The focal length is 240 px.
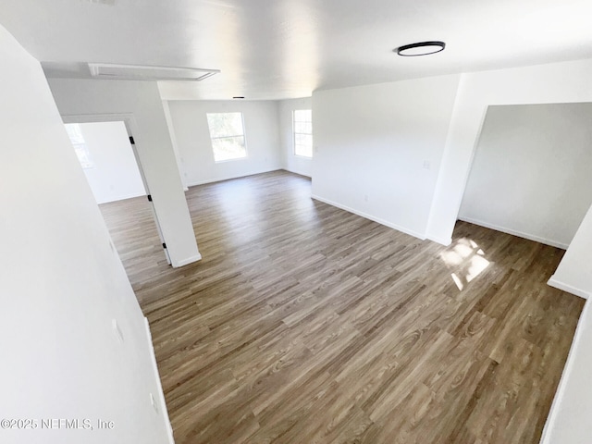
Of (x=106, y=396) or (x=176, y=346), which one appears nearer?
(x=106, y=396)

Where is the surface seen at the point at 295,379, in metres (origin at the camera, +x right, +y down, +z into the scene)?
(0.00, 1.29, 1.92)

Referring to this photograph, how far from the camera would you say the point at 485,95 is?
2.79 metres

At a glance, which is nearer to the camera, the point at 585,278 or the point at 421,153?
the point at 585,278

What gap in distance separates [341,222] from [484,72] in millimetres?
2848

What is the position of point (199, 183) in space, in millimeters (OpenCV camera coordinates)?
(-2989, -1187, 7277)

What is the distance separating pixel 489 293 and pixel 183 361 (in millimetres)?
3322

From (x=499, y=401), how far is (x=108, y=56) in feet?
12.0

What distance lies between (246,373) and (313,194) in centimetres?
440

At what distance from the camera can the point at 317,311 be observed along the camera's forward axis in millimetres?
2564

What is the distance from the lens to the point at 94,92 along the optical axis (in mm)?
2324

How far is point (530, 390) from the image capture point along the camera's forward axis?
179cm

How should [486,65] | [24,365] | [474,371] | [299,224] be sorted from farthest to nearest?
[299,224]
[486,65]
[474,371]
[24,365]

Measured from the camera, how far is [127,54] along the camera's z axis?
1517 millimetres

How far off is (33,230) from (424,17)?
1695mm

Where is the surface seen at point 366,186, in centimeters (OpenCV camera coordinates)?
(136, -69, 454)

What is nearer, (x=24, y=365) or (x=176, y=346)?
(x=24, y=365)

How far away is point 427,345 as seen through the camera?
2.16 meters

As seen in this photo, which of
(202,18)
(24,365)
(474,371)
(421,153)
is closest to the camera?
(24,365)

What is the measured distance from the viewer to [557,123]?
3217 millimetres

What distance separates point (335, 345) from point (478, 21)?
243 cm

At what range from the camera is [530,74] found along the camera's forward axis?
7.92 feet

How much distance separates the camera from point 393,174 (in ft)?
13.2
